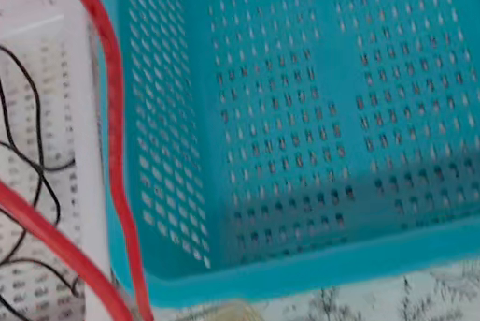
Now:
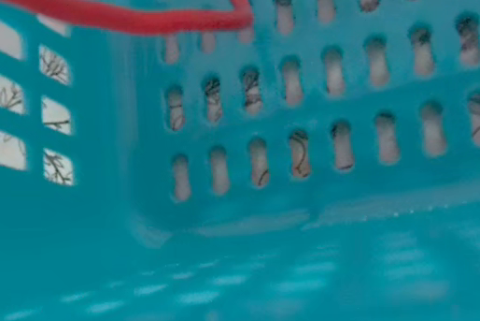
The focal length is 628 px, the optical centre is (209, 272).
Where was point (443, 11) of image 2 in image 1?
[331, 212]
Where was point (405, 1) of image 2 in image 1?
[319, 209]
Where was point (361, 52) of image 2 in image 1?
[306, 225]
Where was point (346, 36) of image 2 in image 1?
[301, 220]
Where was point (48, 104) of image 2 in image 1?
[202, 240]
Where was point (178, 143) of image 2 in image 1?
[243, 255]
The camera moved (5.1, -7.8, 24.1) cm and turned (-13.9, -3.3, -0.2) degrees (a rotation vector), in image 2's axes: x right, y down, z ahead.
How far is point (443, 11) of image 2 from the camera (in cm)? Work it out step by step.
Same point in image 1: (331, 212)
Lens distortion: small, but non-square pixels can throw off triangulation
Depth ~ 12.8 cm
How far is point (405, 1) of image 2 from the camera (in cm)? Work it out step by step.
Same point in image 1: (319, 209)
Lens distortion: small, but non-square pixels can throw off triangulation
Depth ~ 13.1 cm
